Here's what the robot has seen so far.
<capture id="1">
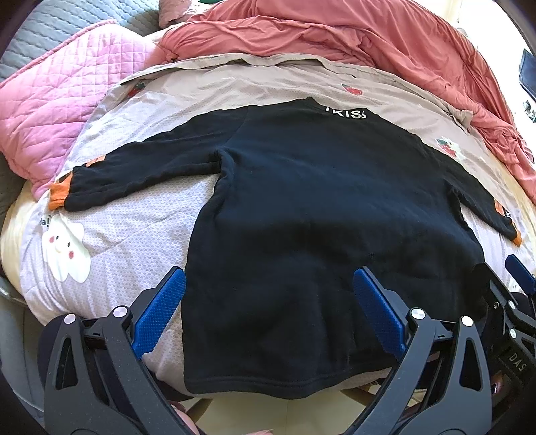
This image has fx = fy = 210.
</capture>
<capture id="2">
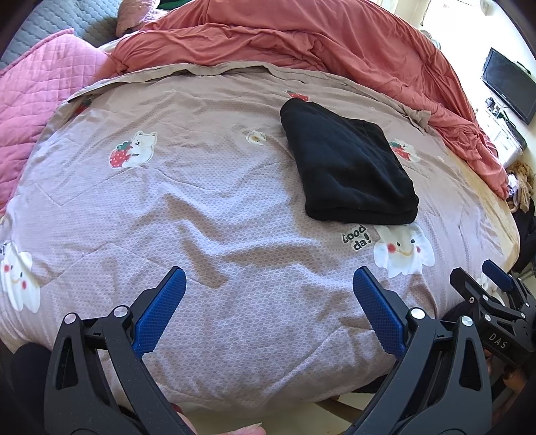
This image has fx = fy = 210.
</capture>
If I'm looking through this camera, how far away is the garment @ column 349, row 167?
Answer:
25.1 centimeters from the camera.
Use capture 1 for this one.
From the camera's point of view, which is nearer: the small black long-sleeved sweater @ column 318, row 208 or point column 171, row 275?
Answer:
Point column 171, row 275, it seems.
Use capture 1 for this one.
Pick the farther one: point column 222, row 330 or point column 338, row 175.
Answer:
The farther one is point column 338, row 175.
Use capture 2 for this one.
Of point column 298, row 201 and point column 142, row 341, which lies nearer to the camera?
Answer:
Point column 142, row 341.
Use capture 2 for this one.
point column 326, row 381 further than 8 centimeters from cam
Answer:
Yes
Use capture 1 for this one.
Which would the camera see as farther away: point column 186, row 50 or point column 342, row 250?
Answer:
My answer is point column 186, row 50.
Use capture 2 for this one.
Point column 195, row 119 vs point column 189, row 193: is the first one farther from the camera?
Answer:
Yes
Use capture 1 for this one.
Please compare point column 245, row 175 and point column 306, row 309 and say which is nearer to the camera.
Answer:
Point column 306, row 309 is closer.
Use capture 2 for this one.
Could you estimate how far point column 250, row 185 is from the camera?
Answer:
The depth is 27.1 centimeters.
